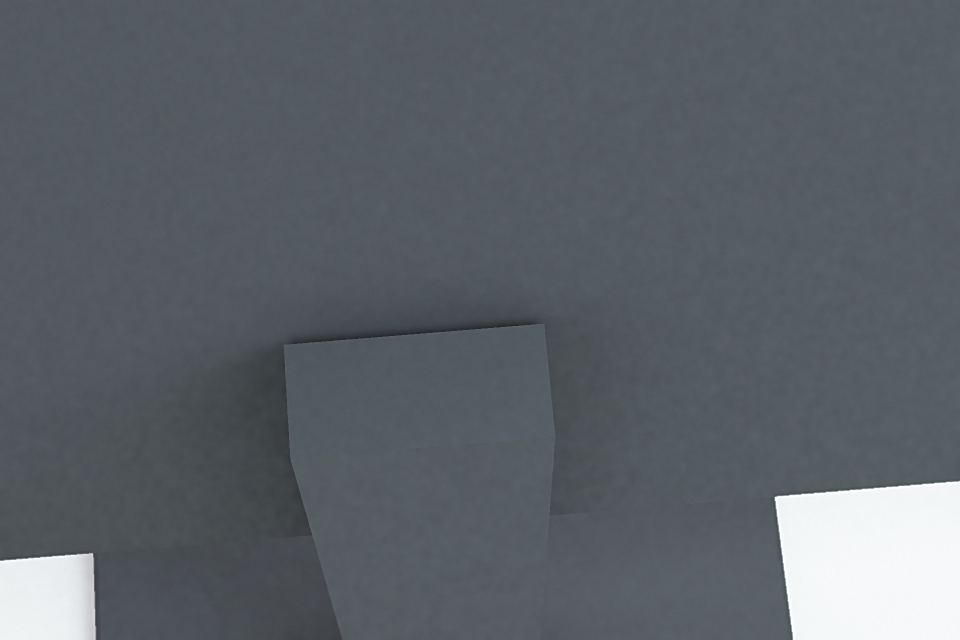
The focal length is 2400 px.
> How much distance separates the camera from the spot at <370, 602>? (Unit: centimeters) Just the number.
62.1
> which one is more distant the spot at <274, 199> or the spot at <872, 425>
spot at <872, 425>
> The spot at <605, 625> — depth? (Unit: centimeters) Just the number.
75.7
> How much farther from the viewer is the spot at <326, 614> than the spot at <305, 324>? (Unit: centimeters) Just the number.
26.2
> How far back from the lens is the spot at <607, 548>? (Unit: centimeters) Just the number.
76.6
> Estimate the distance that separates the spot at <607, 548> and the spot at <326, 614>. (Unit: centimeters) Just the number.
9.2
